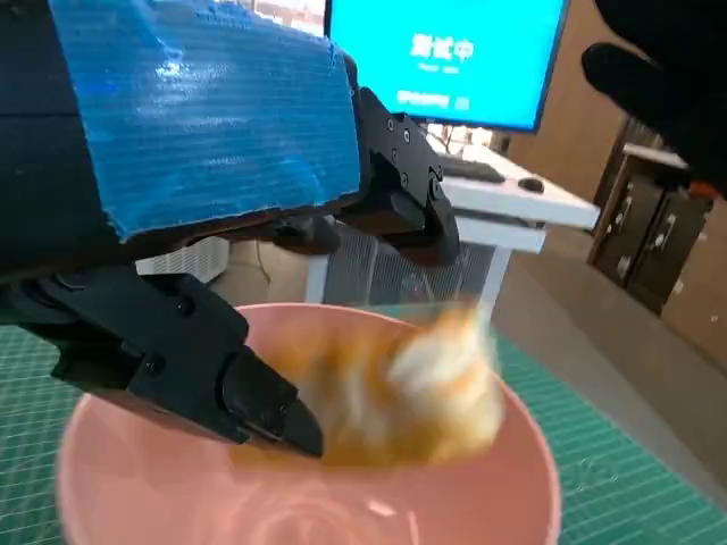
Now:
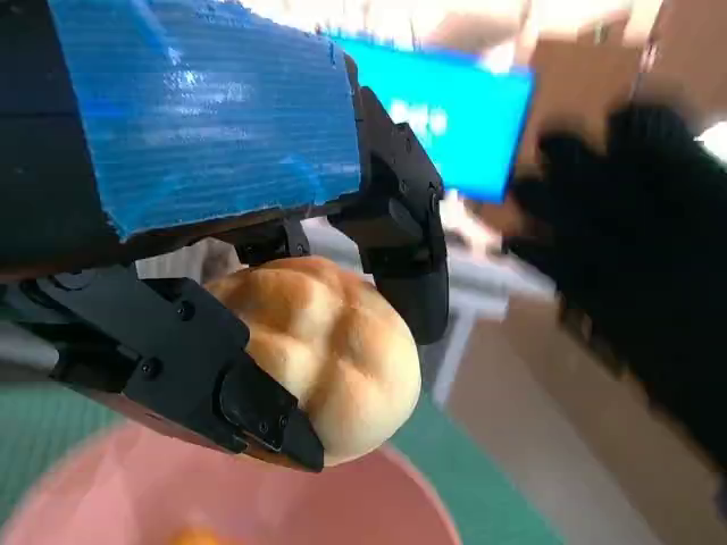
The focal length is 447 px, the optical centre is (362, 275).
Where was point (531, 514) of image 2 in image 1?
[591, 420]
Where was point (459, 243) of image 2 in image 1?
[487, 178]
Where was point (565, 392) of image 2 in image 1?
[601, 331]
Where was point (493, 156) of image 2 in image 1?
[521, 83]
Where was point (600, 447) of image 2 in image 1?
[640, 383]
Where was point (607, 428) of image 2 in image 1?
[647, 364]
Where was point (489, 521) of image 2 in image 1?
[549, 427]
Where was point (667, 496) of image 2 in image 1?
[712, 426]
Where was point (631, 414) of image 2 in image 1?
[671, 350]
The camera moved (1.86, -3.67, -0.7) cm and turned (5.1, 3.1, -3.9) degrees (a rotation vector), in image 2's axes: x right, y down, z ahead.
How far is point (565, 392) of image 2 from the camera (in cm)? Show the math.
Match in image 1: (601, 331)
Lens distortion: small
With the camera's turn undone = (601, 331) rotated by (-5.1, -3.1, 3.9) degrees = (569, 385)
Shift in y = 385 − 392 = -7 px, too small to triangulate
Depth by eye ≈ 208.6 cm
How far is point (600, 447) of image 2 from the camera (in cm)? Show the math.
Match in image 1: (640, 383)
Lens distortion: small
With the camera's turn undone = (640, 383) rotated by (-5.1, -3.1, 3.9) degrees = (605, 440)
Shift in y = 440 − 447 = -7 px, too small to triangulate
Depth by eye ≈ 172.2 cm
